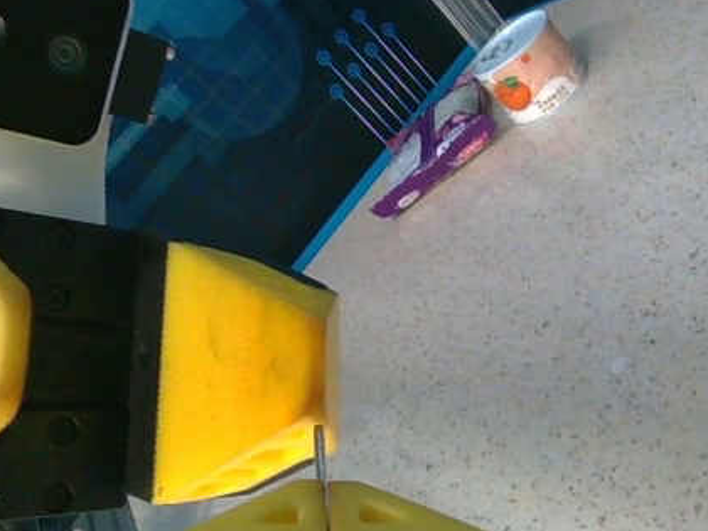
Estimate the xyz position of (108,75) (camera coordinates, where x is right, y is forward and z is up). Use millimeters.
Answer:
(-59, 155, 46)

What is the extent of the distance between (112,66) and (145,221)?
1.973ft

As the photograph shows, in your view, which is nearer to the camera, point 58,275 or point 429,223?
point 58,275

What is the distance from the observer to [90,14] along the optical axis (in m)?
0.149

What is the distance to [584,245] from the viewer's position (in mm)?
409

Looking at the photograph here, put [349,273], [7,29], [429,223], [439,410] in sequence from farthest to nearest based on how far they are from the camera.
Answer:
[349,273]
[429,223]
[439,410]
[7,29]

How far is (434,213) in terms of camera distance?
59.5 centimetres

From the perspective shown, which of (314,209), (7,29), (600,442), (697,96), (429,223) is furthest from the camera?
(314,209)

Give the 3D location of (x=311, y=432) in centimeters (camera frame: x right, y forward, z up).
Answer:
(-0.7, 10.8, -2.7)

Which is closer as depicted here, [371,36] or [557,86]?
[557,86]

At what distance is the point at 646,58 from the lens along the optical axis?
1.681 ft

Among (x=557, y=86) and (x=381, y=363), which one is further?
(x=557, y=86)

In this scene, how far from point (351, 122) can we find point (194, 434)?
73.4cm

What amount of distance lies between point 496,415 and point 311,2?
23.83 inches

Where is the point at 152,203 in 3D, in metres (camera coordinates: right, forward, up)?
(-0.227, 0.732, 0.070)

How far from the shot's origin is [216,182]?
762mm

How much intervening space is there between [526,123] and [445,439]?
1.040ft

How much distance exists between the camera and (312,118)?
0.808 m

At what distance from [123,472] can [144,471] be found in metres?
0.011

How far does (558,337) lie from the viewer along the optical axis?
0.369 m

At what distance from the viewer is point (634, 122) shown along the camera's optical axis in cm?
46.1

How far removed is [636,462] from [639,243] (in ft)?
0.455

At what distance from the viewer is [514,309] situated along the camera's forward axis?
414 mm
